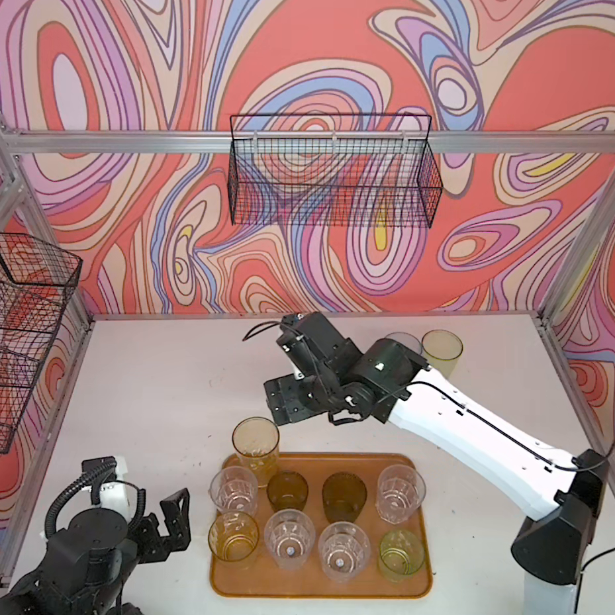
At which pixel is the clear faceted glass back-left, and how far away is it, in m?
(236, 489), 0.912 m
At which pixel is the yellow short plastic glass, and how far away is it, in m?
(233, 536), 0.870 m
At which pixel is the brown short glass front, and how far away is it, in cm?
(285, 489), 85.8 cm
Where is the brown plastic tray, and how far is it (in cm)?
(339, 539), 82.3 cm
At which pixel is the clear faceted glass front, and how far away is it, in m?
(289, 534), 0.870 m
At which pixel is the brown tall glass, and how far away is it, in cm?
(343, 494), 85.6 cm
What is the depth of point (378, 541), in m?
0.794
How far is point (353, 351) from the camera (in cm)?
57.9
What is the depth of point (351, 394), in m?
0.521
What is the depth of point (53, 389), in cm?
113.0
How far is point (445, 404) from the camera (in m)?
0.500
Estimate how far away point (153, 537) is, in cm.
58.9
